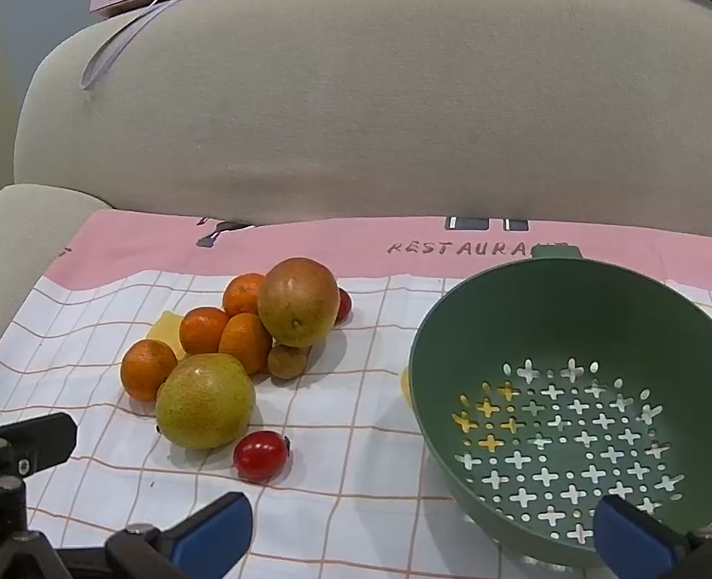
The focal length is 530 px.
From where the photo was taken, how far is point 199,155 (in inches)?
23.81

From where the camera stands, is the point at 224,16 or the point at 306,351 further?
the point at 224,16

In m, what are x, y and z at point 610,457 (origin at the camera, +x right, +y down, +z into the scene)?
(0.160, 0.103, 0.292)

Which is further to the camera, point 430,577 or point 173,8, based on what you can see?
point 173,8

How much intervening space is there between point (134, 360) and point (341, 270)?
0.205 meters

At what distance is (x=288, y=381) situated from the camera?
38.0 centimetres

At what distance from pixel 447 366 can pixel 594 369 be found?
122mm

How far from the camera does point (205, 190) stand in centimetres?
61.8

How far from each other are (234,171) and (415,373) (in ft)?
1.379

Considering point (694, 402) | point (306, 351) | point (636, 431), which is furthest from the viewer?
point (306, 351)

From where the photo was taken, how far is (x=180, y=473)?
0.327 metres

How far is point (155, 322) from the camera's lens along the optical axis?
0.464 m

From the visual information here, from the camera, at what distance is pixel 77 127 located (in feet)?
2.106

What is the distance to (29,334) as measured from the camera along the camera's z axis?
19.86 inches

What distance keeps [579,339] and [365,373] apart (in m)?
0.151

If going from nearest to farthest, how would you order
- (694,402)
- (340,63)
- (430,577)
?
(430,577) < (694,402) < (340,63)

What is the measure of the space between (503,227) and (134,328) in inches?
14.44

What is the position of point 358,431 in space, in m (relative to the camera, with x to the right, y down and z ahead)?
(0.001, 0.091, 0.331)

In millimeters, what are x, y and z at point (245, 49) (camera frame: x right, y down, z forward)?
(-133, -280, 559)

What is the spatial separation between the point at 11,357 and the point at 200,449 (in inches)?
12.00

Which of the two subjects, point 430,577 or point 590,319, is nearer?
point 430,577

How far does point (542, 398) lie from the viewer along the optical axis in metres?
0.332

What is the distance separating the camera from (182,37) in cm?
57.9
